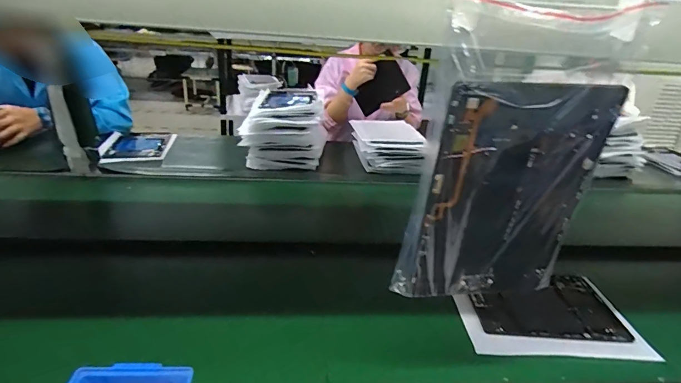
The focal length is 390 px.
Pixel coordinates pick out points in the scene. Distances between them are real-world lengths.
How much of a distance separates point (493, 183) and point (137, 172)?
94.0 centimetres

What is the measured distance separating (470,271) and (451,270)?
2.4 cm

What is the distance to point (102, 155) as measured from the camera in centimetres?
109.2

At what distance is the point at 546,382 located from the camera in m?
0.53

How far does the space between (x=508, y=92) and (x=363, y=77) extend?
107.1cm

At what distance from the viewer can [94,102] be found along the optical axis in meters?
1.27

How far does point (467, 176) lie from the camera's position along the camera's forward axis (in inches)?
14.04

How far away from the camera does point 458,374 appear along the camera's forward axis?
1.741 ft

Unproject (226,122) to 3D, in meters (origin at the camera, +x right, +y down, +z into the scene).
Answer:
(-0.632, -0.385, 2.169)

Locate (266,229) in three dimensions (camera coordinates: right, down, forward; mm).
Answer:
(-197, 101, 1033)

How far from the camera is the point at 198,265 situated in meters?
0.74

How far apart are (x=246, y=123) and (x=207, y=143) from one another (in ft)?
0.92

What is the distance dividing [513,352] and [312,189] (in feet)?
1.95

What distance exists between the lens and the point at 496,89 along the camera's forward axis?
1.024 feet

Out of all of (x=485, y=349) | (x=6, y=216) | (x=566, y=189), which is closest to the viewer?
(x=566, y=189)

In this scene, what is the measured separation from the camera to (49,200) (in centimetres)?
88.2

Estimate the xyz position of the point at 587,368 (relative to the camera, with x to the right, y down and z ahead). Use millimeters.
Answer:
(350, 250, 554)

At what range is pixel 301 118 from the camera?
1.08 m

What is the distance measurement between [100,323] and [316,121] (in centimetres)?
69.9

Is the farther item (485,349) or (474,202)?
(485,349)

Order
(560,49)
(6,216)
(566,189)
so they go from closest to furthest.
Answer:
(560,49), (566,189), (6,216)

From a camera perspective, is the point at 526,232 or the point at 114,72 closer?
the point at 526,232

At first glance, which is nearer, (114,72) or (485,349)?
(485,349)
